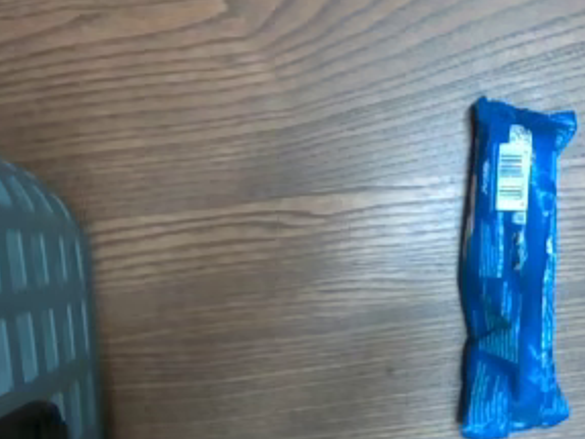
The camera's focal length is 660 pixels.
Along the camera's viewing axis, the surface at (208, 244) is 39.9 centimetres out.
The surface at (310, 431) appears at a camera distance of 38.8 centimetres.
The distance between the lens and the surface at (33, 205) is 32.0 centimetres.
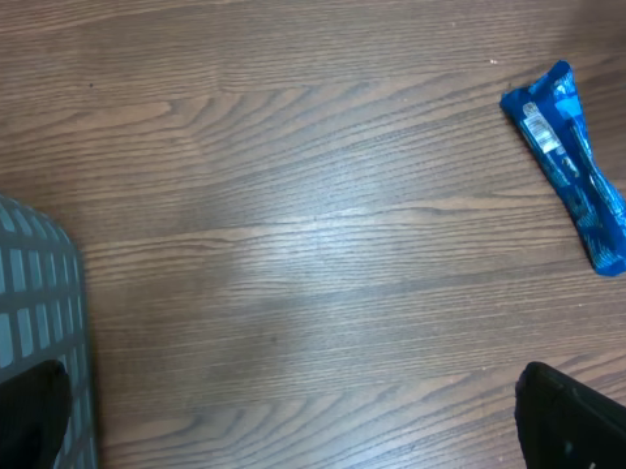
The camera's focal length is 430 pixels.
Along the camera's viewing axis, the surface at (393, 226) is 40.2 centimetres out.
The surface at (252, 276) appears at a camera distance of 38.4 centimetres.
The distance between the lens and the surface at (423, 442) is 39.3 centimetres.
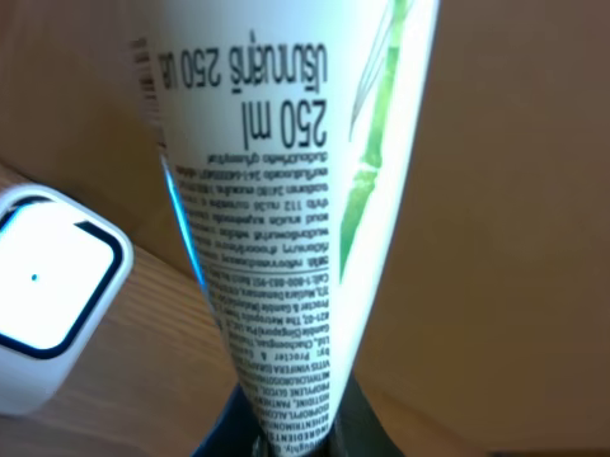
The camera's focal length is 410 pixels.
Along the camera's viewing axis, the surface at (562, 378) is 46.3 centimetres out.
The surface at (235, 434) appears at a camera distance of 6.0 centimetres.
The distance between the lens and the surface at (57, 246) is 24.7 centimetres.
